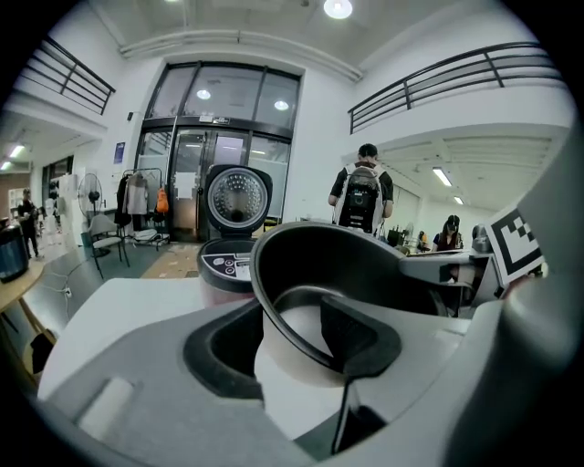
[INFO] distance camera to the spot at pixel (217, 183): 0.45 m
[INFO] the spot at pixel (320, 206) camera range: 3.06 m
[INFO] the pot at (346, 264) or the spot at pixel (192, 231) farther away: the spot at pixel (192, 231)
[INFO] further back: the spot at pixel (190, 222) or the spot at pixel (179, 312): the spot at pixel (190, 222)
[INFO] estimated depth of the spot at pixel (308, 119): 2.48 m
